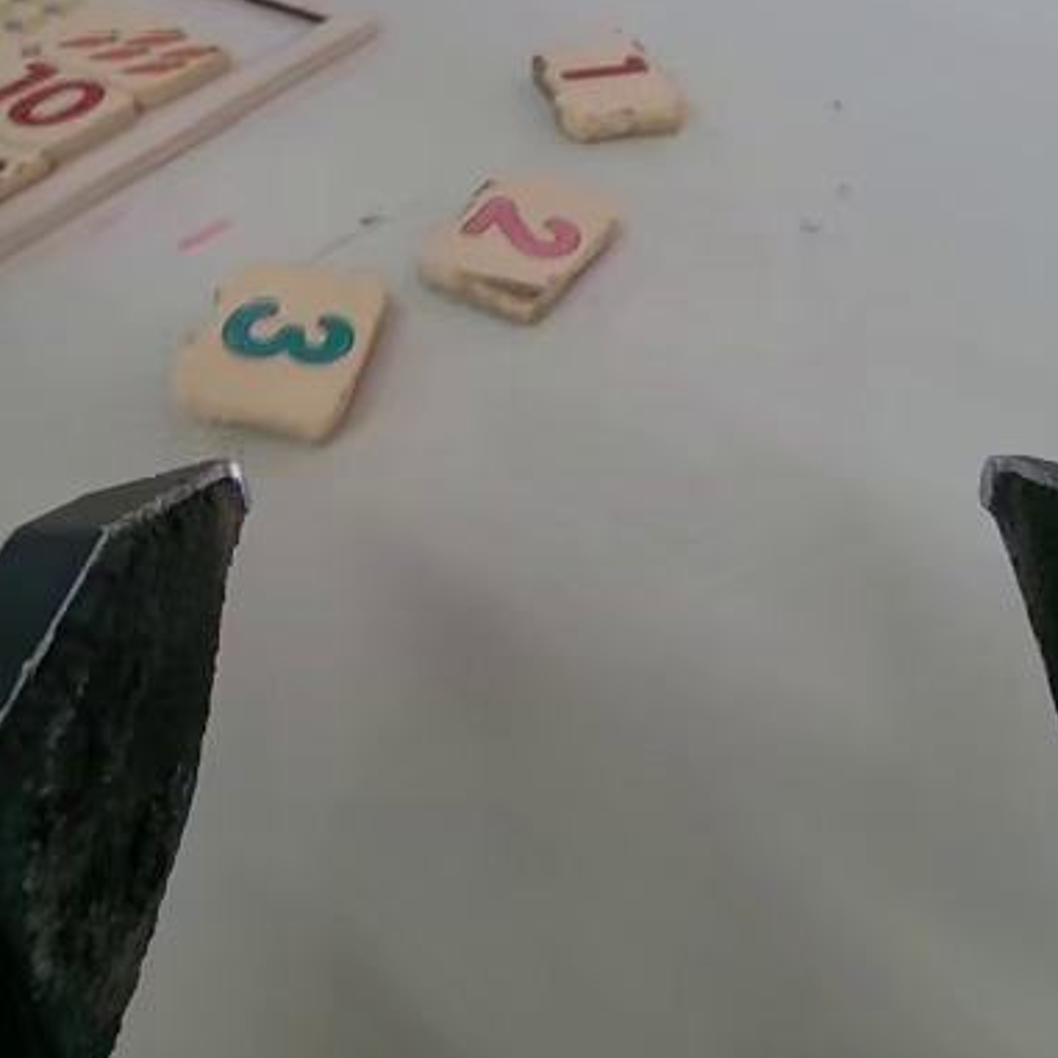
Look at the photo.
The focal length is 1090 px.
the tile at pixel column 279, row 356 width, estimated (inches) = 1.1
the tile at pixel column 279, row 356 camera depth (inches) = 6.8
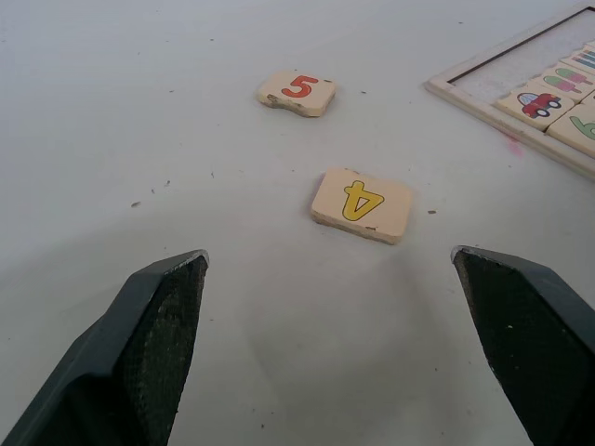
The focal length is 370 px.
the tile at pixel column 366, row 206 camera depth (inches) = 5.3
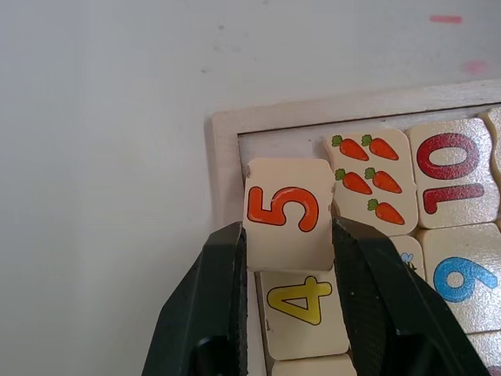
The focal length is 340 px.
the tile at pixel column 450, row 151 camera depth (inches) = 4.5
